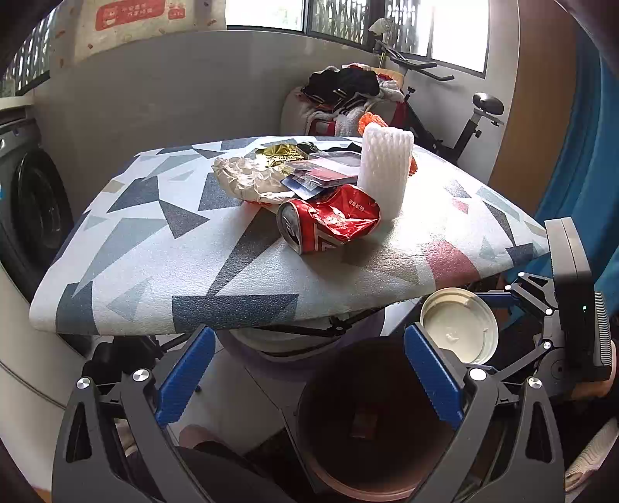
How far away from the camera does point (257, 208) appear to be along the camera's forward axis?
31.4 centimetres

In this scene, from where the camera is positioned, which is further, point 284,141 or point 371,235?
point 284,141

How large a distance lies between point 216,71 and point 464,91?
1.531 metres

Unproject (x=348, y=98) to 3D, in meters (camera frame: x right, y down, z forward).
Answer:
(0.205, -0.801, 0.994)

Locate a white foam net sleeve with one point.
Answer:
(383, 170)

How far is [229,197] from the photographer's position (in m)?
0.336

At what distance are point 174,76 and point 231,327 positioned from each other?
47.18 inches

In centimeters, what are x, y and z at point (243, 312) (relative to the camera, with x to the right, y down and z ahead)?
(-5.5, 4.8, 19.8)

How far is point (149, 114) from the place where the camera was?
781mm

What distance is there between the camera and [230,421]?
19.41 inches

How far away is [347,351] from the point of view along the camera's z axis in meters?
0.336

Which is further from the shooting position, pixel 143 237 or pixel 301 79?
pixel 301 79

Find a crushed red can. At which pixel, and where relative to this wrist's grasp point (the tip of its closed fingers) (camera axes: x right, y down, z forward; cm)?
(325,223), offset (1.7, -6.6, 8.6)

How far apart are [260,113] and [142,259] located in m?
1.254

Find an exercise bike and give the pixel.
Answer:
(488, 103)

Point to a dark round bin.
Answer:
[371,426]

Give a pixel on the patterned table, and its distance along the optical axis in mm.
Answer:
(155,248), 244 mm

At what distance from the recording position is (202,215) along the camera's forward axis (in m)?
0.298

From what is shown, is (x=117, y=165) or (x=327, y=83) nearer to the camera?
(x=117, y=165)

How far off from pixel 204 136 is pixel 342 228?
1174 mm

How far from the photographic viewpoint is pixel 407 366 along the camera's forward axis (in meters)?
0.365

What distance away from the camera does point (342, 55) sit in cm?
119.5
